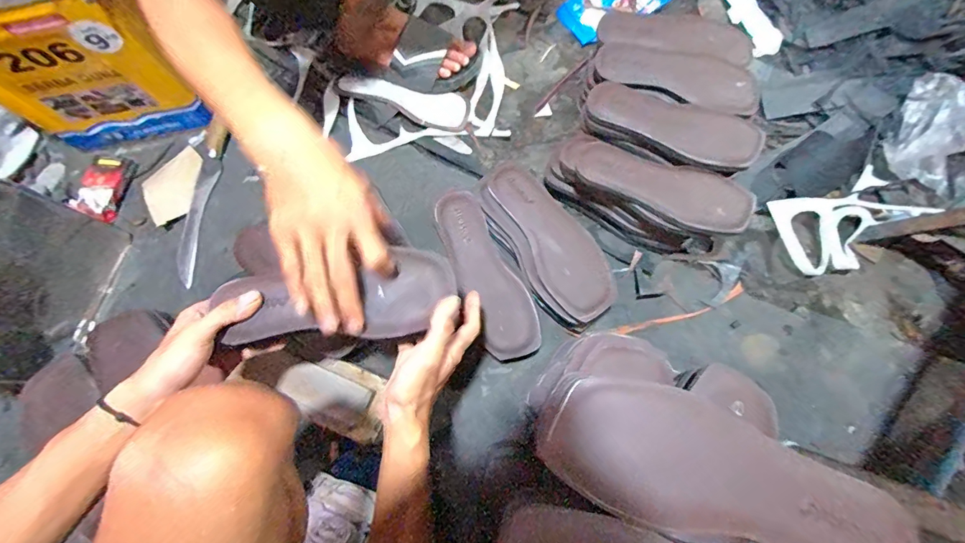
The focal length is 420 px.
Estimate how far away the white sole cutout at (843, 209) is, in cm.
64.4
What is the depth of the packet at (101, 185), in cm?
67.5
